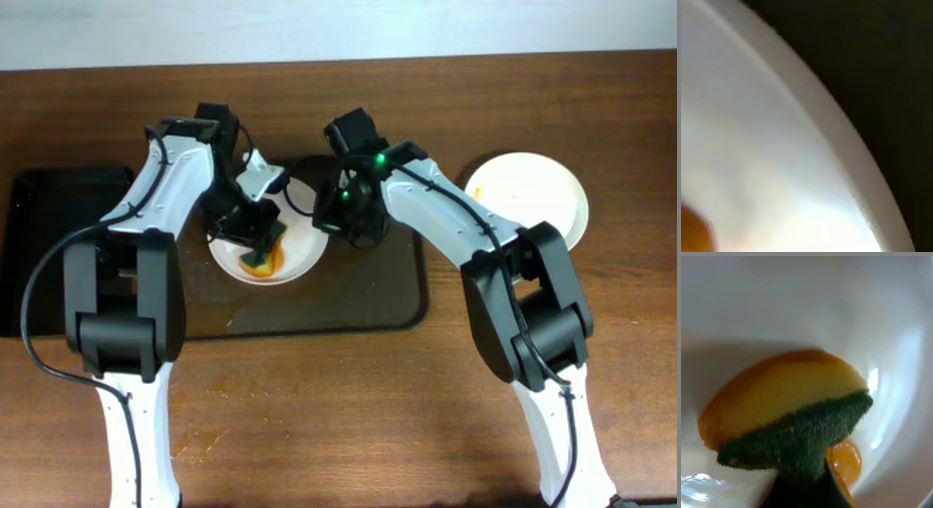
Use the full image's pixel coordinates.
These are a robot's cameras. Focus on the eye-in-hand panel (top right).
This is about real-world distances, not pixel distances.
The spot at pixel (718,243) lies at a distance from the spot at pixel (705,48) of about 5.5 centimeters.
In the real scene, the spot at pixel (763,83) and the spot at pixel (884,108) are separated by 2.6 centimeters, point to point.
The spot at pixel (745,183) lies at roughly 12.2 centimeters from the camera.
